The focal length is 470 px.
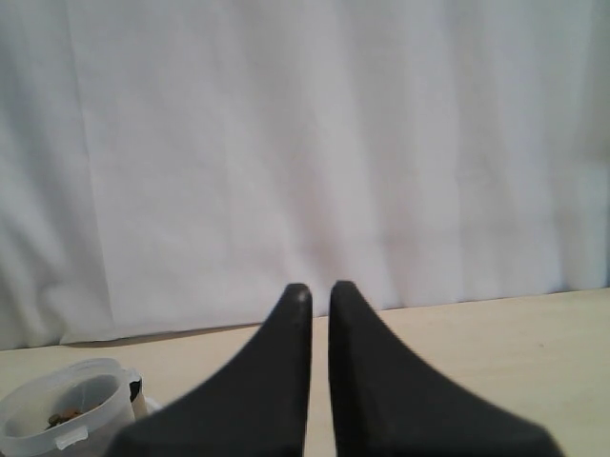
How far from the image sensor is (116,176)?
2.210ft

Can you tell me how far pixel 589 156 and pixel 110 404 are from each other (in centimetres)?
65.0

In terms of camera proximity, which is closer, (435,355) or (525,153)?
(435,355)

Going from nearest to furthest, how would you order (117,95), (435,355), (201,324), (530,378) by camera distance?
(530,378) < (435,355) < (117,95) < (201,324)

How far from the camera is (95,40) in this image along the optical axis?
625 mm

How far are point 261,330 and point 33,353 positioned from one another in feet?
2.609

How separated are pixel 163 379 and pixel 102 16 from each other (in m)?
0.478

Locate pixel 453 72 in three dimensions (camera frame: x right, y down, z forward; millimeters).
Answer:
(197, -181, 624)

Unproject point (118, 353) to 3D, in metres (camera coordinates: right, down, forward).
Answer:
(-0.274, 0.214, 0.700)

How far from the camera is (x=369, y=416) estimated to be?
60 millimetres

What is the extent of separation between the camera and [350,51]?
24.39 inches

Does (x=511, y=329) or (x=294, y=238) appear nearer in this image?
(x=511, y=329)

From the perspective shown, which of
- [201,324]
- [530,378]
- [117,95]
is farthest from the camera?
[201,324]

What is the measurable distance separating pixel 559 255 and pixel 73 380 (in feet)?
2.100

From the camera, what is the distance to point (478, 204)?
0.671 metres

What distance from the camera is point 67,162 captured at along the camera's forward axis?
0.671m

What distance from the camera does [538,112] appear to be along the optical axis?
0.636m

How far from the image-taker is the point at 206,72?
0.632 m

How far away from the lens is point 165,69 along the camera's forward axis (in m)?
0.632

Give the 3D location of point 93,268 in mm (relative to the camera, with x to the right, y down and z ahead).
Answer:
(-316, 90, 710)

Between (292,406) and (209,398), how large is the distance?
12 millimetres

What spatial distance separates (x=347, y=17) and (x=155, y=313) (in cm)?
51.0

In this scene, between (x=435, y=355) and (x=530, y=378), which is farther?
(x=435, y=355)
